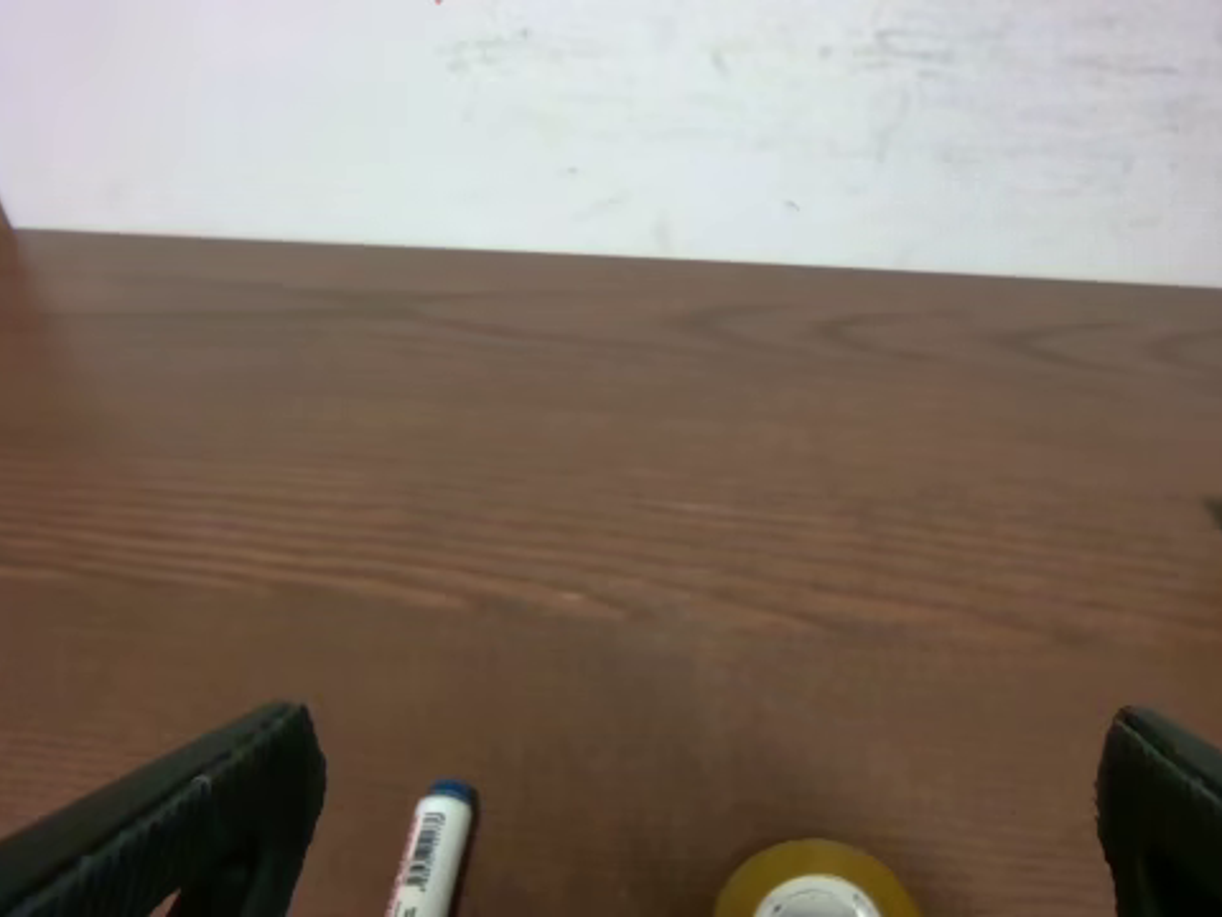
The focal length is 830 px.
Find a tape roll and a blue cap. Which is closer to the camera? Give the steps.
Tape roll: pixel (810, 877), depth ≈ 21.4 cm
Blue cap: pixel (449, 788), depth ≈ 23.9 cm
Depths: 21.4 < 23.9
Closer to the camera: tape roll
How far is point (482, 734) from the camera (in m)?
0.270
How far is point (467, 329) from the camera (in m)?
0.502
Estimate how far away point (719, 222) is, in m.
0.546
